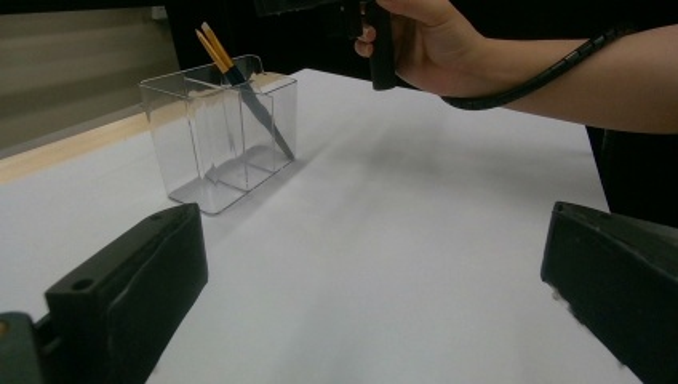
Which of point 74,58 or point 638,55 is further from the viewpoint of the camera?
point 74,58

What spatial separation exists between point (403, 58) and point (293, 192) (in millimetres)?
175

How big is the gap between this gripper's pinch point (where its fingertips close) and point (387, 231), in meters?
0.18

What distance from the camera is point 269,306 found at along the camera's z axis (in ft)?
0.72

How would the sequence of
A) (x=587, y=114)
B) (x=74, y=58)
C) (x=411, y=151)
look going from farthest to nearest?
1. (x=74, y=58)
2. (x=411, y=151)
3. (x=587, y=114)

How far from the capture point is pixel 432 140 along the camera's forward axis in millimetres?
447

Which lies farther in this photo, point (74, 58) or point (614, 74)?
point (74, 58)

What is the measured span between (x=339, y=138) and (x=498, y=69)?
193 mm

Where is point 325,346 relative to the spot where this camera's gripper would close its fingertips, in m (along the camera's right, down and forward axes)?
(-0.018, 0.081, 0.085)

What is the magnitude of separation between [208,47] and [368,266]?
232 mm

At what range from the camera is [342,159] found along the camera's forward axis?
15.32 inches

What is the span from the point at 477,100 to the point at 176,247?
0.33 metres

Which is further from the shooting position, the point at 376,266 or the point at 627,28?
the point at 627,28

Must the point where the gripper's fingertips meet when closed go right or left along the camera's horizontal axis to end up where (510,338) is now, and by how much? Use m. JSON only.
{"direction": "right", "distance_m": 0.095}

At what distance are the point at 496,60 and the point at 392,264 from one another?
0.681 ft

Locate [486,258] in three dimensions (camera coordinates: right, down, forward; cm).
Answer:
(11.4, 5.1, 26.8)

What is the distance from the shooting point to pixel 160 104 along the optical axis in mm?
251

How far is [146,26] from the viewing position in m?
1.47

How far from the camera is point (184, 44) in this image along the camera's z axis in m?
1.23

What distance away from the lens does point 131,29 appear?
1.42 m

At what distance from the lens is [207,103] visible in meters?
0.24

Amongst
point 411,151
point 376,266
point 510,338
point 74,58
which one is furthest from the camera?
point 74,58

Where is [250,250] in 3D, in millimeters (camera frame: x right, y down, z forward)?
(-67, 43, 260)

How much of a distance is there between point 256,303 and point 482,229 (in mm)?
196

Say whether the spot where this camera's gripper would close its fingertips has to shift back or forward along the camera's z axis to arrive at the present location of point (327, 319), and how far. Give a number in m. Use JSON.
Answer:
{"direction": "forward", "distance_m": 0.100}

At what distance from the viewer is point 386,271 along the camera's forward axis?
25.1cm

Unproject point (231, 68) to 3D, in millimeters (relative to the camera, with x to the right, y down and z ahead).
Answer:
(-99, -114, 317)
